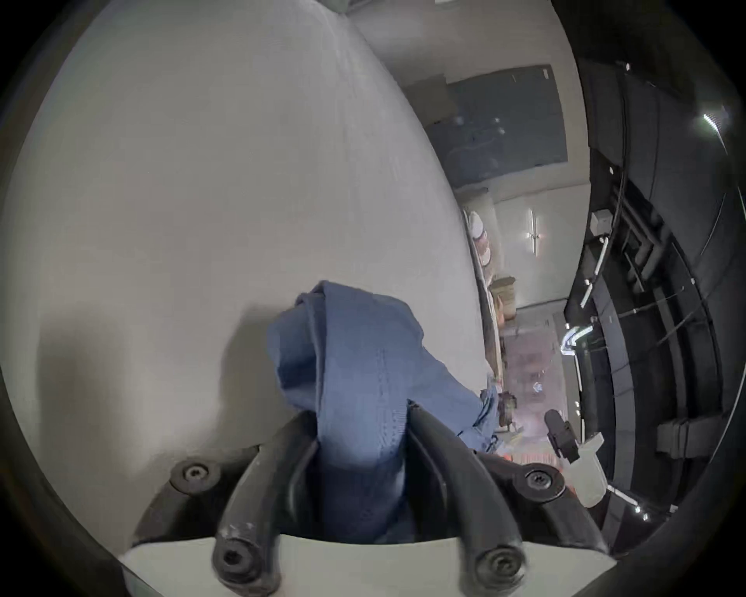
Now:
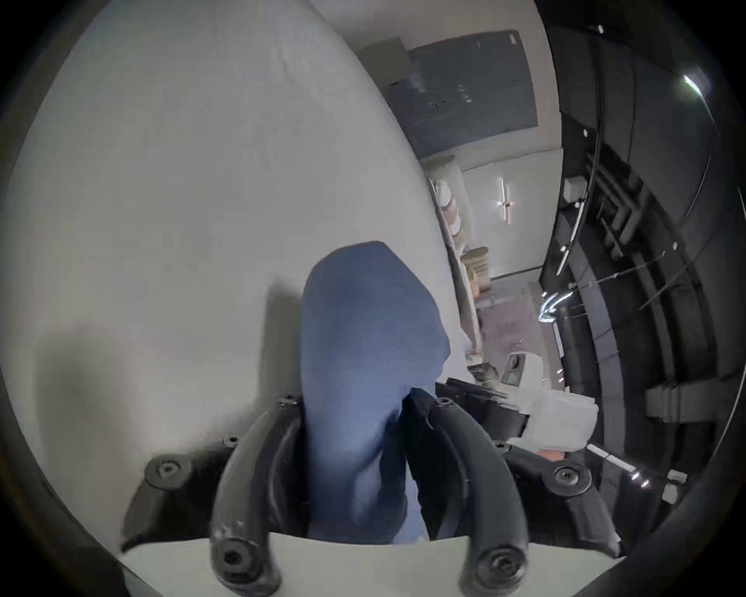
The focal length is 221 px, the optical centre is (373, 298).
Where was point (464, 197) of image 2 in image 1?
[495, 228]
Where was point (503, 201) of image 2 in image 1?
[532, 233]
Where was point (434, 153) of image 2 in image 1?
[468, 184]
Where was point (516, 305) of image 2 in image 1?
[539, 336]
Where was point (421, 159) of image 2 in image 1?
[456, 189]
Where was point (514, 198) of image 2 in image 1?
[542, 231]
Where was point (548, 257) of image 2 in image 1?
[573, 290]
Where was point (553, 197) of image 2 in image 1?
[580, 230]
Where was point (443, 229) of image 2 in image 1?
[474, 258]
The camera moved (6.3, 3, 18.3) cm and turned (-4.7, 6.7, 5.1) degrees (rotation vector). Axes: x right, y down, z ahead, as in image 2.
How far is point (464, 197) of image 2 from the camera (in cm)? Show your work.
Match in image 1: (495, 228)
Lens distortion: too large to triangulate
Depth by eye ≈ 302.5 cm
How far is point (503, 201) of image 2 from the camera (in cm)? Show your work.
Match in image 1: (532, 233)
Lens distortion: too large to triangulate
Depth by eye ≈ 319.5 cm
